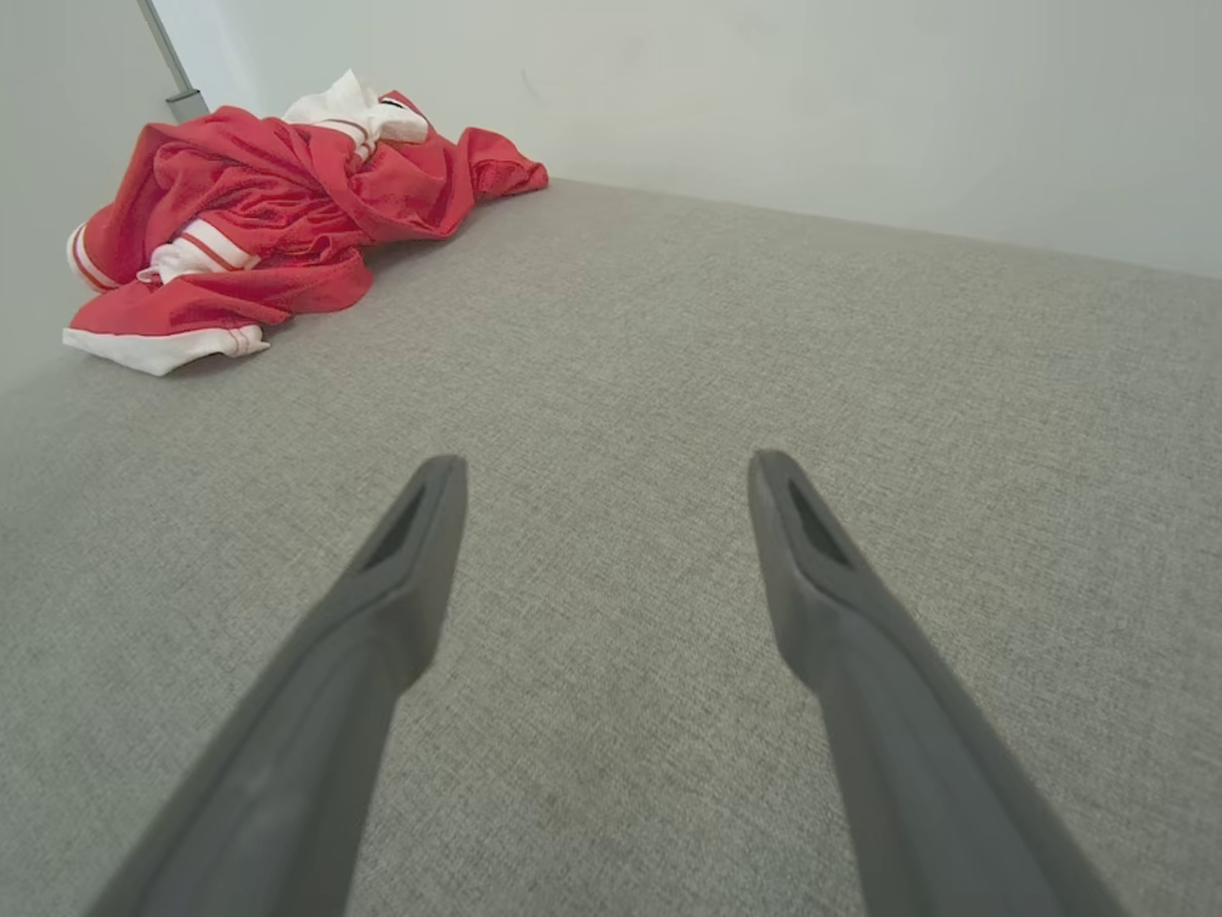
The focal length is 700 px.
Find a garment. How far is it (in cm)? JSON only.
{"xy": [271, 220], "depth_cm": 36.5}
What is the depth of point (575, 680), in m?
0.178
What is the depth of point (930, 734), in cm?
6.5
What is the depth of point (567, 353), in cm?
28.8
